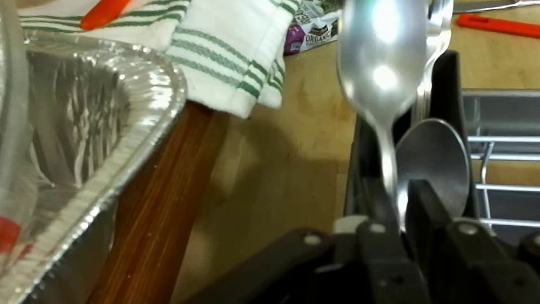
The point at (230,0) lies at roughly 33 centimeters from the camera.
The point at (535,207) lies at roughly 31 centimeters from the camera.
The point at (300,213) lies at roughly 40 centimeters from the camera.
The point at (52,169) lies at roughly 22 centimeters from the camera.
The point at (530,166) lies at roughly 39 centimeters from the camera.
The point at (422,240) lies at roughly 14 centimeters from the camera.
